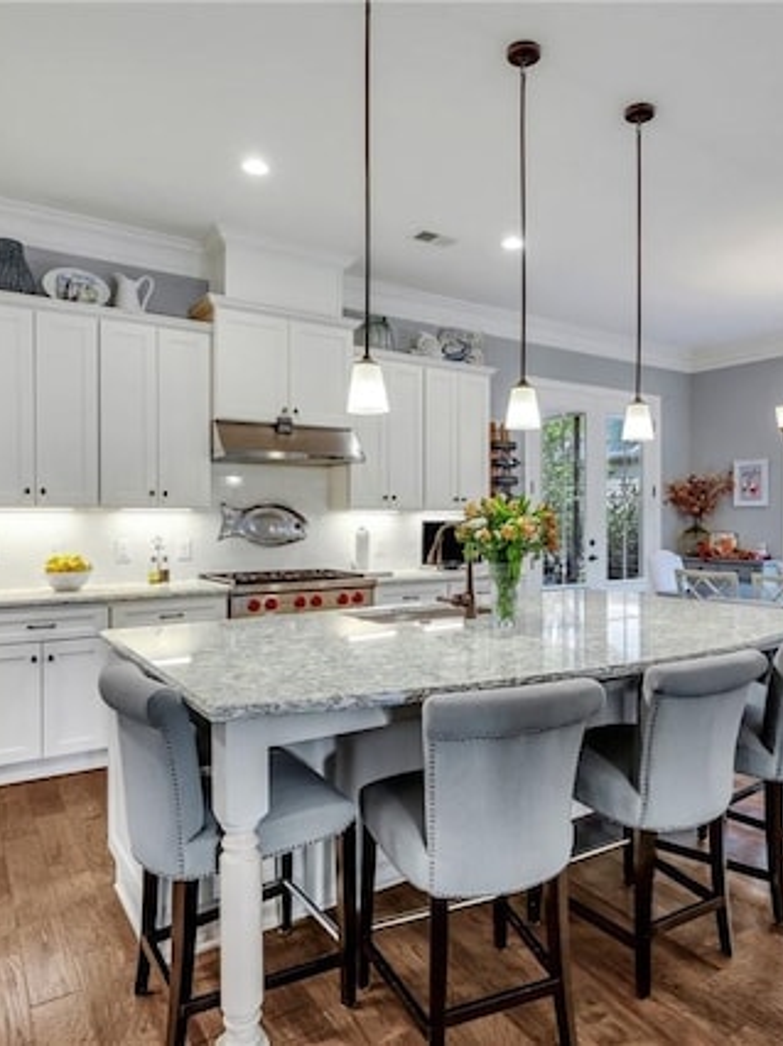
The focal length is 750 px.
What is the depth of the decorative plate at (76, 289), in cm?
394.3
